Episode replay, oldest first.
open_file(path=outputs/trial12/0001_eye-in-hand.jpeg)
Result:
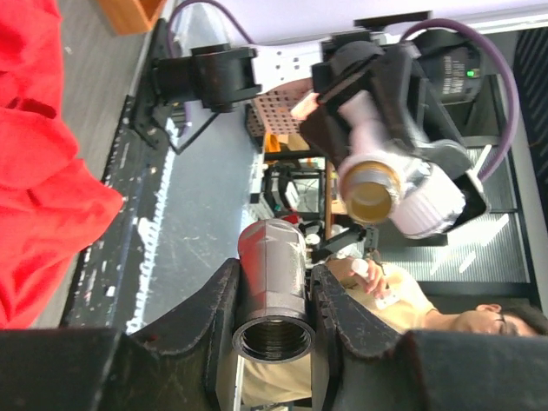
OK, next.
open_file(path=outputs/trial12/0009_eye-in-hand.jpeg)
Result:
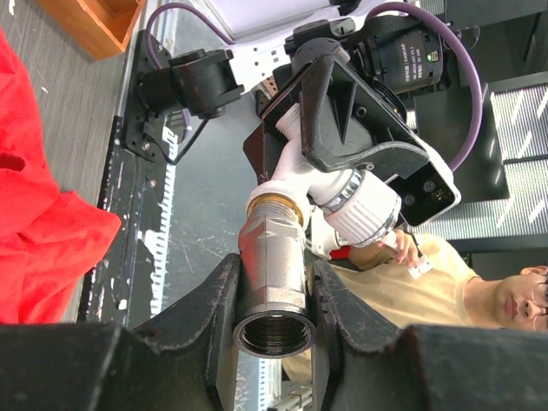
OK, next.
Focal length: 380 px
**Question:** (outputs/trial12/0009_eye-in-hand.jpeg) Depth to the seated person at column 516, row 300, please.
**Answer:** about 81.8cm

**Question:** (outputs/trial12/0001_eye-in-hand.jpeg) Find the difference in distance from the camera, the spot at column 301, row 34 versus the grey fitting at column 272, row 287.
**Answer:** about 68.7cm

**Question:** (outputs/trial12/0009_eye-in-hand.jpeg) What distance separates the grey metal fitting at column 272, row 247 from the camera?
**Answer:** about 12.7cm

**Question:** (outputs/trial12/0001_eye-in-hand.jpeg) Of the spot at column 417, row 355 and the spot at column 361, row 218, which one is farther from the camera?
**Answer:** the spot at column 361, row 218

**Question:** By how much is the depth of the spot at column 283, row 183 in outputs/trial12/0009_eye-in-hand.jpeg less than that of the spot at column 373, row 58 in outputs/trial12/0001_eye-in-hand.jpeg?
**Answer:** 7.0cm

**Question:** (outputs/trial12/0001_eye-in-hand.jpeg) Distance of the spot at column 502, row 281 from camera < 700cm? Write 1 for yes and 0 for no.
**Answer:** 1

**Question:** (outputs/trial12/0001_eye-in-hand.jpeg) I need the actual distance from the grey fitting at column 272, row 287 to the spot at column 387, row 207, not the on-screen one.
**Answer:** about 5.7cm

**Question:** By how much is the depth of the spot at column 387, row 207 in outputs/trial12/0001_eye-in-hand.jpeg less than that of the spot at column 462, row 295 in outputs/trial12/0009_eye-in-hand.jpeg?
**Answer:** 82.2cm

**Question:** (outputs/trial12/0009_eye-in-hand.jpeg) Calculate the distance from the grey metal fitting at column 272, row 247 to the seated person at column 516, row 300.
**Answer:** about 89.5cm

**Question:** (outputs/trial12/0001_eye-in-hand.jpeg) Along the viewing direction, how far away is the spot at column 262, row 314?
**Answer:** about 11.0cm

